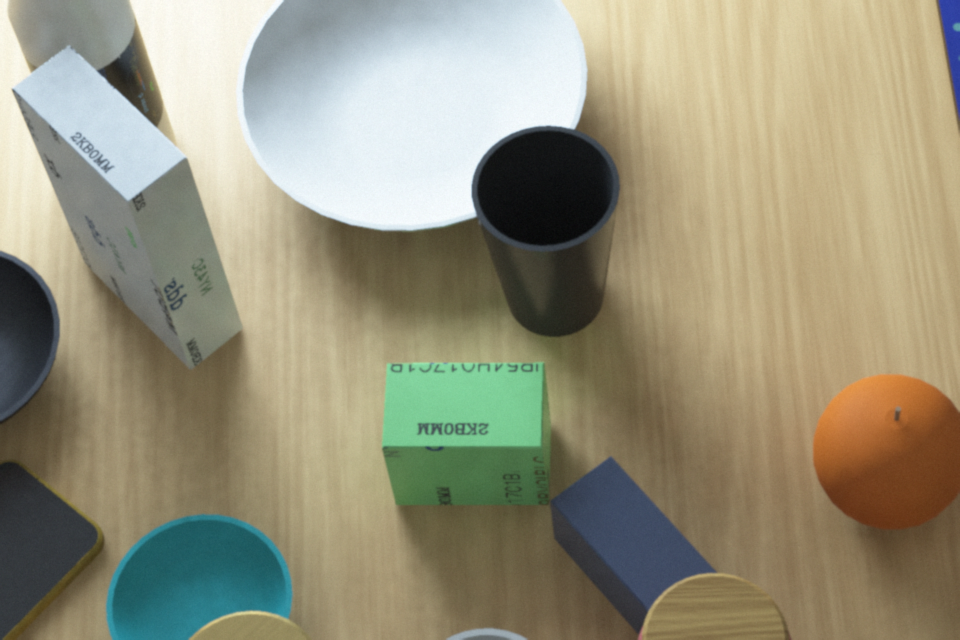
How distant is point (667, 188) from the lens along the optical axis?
1.29 meters

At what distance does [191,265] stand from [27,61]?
138mm

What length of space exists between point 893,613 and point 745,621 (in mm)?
143

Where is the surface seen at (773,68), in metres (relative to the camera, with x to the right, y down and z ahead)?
(0.160, -0.137, 1.324)

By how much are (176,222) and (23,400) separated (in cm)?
13.8

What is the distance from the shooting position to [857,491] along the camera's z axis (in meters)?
1.14

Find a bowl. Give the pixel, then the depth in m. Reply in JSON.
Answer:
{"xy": [401, 99], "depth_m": 1.327}

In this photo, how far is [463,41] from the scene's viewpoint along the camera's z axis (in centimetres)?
134.1

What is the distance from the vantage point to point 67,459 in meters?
1.24

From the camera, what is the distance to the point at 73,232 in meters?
1.26

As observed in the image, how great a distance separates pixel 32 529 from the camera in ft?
3.97

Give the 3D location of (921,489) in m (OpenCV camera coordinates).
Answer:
(0.206, 0.079, 1.135)

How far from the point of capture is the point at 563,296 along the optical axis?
1207 mm

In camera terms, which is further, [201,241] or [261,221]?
[261,221]

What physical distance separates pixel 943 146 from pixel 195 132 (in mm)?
404

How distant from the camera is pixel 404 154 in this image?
1.31 metres

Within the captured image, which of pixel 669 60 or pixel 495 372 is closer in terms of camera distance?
pixel 495 372

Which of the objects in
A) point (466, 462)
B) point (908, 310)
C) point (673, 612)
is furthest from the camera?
point (908, 310)
